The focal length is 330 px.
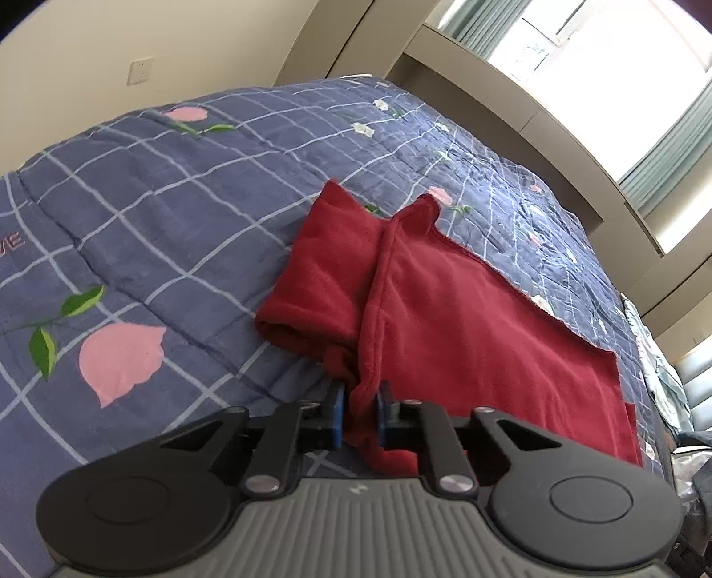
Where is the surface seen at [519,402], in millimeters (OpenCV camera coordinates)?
(112, 66, 205)

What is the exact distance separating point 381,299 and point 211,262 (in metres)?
0.106

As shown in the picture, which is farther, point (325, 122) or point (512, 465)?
point (325, 122)

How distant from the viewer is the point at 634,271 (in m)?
1.432

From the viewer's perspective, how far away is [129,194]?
17.5 centimetres

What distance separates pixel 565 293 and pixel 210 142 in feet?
1.850

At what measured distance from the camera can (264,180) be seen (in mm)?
258

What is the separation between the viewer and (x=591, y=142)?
1556mm

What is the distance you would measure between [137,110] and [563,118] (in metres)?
2.295

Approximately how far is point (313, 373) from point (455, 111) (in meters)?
1.830

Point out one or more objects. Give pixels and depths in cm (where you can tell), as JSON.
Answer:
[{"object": "bright window", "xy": [579, 67]}, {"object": "blue checked quilt", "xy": [156, 231], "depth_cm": 17.5}, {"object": "dark red garment", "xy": [467, 320], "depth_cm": 22.3}]

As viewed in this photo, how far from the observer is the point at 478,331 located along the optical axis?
222mm

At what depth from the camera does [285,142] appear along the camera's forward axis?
12.57 inches

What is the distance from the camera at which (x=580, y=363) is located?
323mm

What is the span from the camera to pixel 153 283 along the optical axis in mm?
158

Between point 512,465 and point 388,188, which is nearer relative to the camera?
point 512,465

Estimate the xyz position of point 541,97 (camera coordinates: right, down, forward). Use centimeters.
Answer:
(116.9, -135.7, 156.9)
